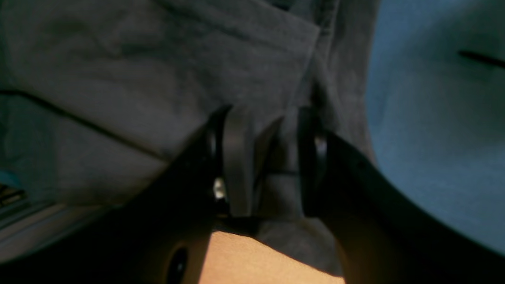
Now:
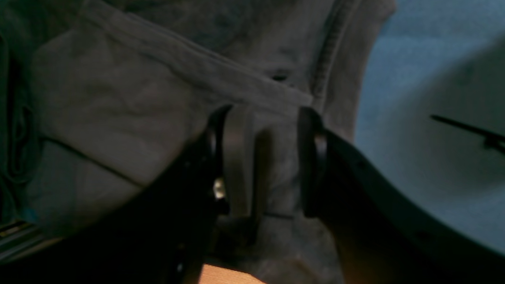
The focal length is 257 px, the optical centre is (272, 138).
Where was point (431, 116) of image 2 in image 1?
[459, 52]
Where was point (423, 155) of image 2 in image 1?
[447, 97]
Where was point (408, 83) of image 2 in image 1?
[436, 10]
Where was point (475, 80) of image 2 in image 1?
out of view
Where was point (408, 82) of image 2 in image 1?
[436, 9]
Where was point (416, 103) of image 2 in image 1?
[444, 35]
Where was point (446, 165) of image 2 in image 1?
[472, 109]
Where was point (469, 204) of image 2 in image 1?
[495, 154]
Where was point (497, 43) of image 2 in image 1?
out of view
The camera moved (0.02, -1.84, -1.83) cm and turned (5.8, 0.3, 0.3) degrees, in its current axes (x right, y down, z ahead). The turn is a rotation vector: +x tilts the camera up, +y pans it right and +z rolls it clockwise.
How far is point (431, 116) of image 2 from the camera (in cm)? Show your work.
In image 1: (459, 52)
Lens distortion: small
Corrected for the turn = (459, 52) rotated by (-5.8, -0.3, -0.3) degrees = (451, 79)
Parallax in y = 79 - 116 = -37 px
Pixels from centre = 79 - 138 = -59 px
Depth = (focal length · move down - pixels from centre · move ahead) / parallax = (257 · (-1.84) - (-59) · (-1.83)) / (-37) = (-472.88 - 107.97) / (-37) = -580.85 / (-37) = 15.7 cm
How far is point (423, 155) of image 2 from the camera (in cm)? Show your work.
In image 1: (447, 97)
Lens distortion: small
Corrected for the turn = (447, 97) rotated by (-5.8, -0.3, -0.3) degrees = (443, 123)
Parallax in y = 123 - 155 = -32 px
Pixels from centre = 123 - 138 = -15 px
Depth = (focal length · move down - pixels from centre · move ahead) / parallax = (257 · (-1.84) - (-15) · (-1.83)) / (-32) = (-472.88 - 27.45) / (-32) = -500.33 / (-32) = 15.6 cm
